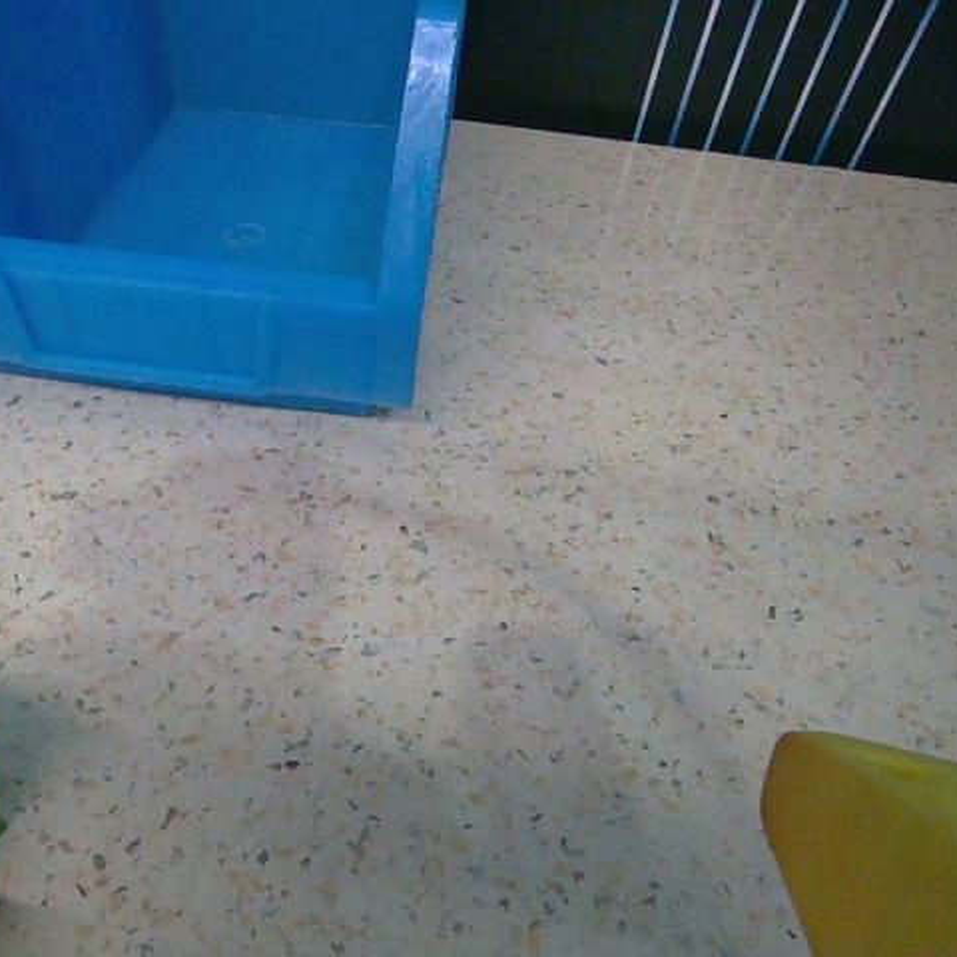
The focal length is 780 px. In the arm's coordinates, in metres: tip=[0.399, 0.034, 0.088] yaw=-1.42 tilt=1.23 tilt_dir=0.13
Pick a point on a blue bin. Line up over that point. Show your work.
Blue bin: at (204, 329)
Spot straight below the gripper: (350, 947)
Error right in the picture ~ -0.043 m
Error up in the picture ~ 0.139 m
Picture right, in the arm's axes = (cos(yaw), sin(yaw)) = (cos(-1.42), sin(-1.42)) = (0.150, -0.989)
Picture up, in the arm's axes = (-sin(yaw), cos(yaw)) = (0.989, 0.150)
Move = error right * picture right + error up * picture up = -0.043 * (0.150, -0.989) + 0.139 * (0.989, 0.150) = (0.131, 0.063) m
New position = tip + move = (0.399, 0.034) + (0.131, 0.063) = (0.530, 0.097) m
Length of the move = sqrt(0.131**2 + 0.063**2) = 0.145 m
Lined up already (within 0.02 m)? 0.145 >= 0.02, so no
